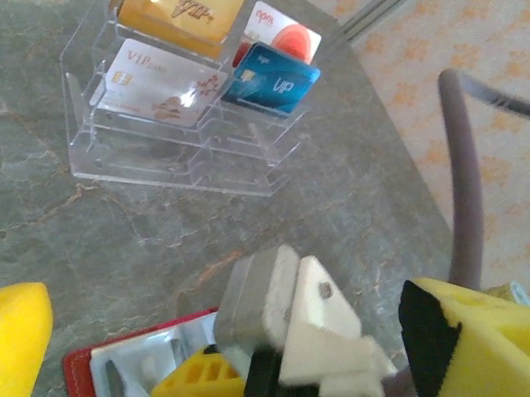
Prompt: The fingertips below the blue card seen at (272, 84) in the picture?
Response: Yep.

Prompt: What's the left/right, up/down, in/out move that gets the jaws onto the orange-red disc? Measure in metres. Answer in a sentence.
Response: The move is 0.051 m right, 0.014 m up and 0.279 m forward.

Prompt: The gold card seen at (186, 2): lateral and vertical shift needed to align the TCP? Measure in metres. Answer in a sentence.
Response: The move is 0.027 m left and 0.044 m up.

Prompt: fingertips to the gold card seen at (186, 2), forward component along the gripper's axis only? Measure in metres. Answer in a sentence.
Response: I'd say 0.220 m.

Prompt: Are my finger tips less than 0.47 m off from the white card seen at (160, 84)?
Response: Yep

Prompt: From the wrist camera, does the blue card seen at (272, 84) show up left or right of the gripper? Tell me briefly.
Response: Right, as far as I can tell.

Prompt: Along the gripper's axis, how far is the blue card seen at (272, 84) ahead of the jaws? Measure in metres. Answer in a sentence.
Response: It's 0.264 m.

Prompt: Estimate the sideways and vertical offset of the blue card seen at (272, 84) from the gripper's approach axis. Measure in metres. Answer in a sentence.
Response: The sideways and vertical offset from the gripper's axis to the blue card seen at (272, 84) is 0.040 m right and 0.026 m down.

